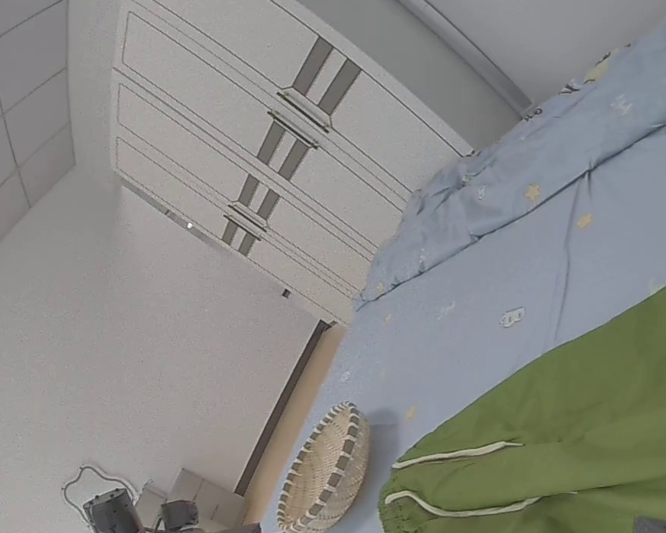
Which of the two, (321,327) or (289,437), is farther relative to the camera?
(321,327)

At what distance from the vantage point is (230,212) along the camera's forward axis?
2.211 m

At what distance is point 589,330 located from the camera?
1.300 ft

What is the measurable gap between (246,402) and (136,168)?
83.91 inches

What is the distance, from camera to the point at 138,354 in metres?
3.221

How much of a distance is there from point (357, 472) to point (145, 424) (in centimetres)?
305.3

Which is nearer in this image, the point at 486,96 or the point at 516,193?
the point at 516,193

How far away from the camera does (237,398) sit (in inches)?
134.88

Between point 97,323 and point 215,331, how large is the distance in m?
1.011

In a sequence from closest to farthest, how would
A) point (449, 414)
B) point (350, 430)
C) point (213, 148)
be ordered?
point (449, 414) → point (350, 430) → point (213, 148)

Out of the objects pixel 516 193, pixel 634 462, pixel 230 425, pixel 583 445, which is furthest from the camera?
pixel 230 425

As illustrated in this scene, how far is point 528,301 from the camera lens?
1.789ft

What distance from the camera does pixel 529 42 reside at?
1374 mm

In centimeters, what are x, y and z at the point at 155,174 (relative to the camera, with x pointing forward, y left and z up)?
(224.0, 101.0, 52.7)

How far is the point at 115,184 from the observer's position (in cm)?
366.9

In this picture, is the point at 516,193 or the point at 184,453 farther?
the point at 184,453

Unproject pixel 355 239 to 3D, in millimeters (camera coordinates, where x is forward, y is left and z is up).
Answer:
(1932, -103, 131)

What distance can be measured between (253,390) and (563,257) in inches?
132.21

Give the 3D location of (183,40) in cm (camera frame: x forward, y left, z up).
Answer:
(150.7, 62.1, 89.5)

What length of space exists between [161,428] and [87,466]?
0.670 metres

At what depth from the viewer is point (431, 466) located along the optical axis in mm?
406

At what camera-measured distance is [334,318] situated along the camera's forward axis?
102.03 inches

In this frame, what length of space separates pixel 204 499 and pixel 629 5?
3.647 meters
